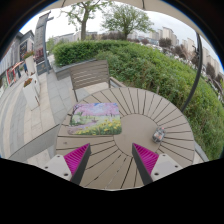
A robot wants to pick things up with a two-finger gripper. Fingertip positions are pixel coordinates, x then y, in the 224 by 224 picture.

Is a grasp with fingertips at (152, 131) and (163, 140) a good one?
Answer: Yes

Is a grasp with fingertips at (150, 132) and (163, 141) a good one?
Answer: Yes

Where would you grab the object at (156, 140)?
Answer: [[152, 131], [164, 139]]

